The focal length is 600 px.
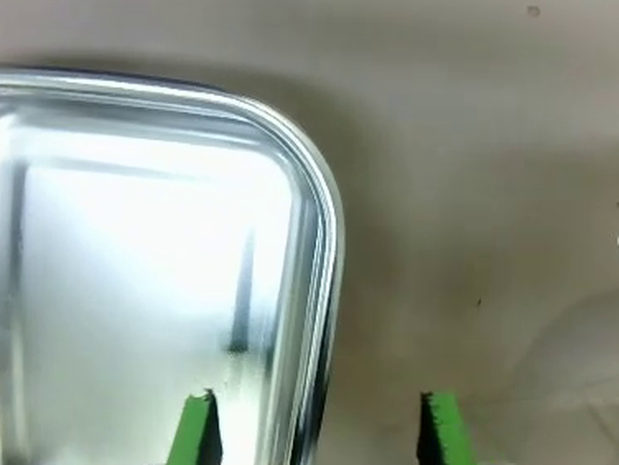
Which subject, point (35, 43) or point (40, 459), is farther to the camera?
point (40, 459)

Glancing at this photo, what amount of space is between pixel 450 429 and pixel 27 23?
0.534ft

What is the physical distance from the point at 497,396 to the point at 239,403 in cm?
8.2

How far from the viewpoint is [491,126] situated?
0.16m

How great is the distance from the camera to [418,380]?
0.18 m

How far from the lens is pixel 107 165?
16.8 cm

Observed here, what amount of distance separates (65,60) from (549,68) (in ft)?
0.47

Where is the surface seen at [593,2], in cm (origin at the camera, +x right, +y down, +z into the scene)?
(8.4, -6.7, 15.3)

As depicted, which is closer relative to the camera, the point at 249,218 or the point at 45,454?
the point at 249,218

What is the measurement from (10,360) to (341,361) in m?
0.11

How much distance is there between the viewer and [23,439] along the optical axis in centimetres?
19.0

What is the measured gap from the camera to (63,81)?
0.14 m

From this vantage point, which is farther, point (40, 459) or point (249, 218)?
point (40, 459)

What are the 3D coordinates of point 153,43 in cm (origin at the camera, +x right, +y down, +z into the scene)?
(-4.4, -5.4, 16.2)

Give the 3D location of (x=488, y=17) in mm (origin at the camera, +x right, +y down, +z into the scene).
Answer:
(51, -60, 156)

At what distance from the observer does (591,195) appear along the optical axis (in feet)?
0.54

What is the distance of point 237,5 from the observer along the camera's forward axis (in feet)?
0.52

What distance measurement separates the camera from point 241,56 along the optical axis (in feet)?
0.53

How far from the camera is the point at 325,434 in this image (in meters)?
0.18

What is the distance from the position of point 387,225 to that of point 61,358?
113 millimetres

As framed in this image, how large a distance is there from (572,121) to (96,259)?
5.83 inches
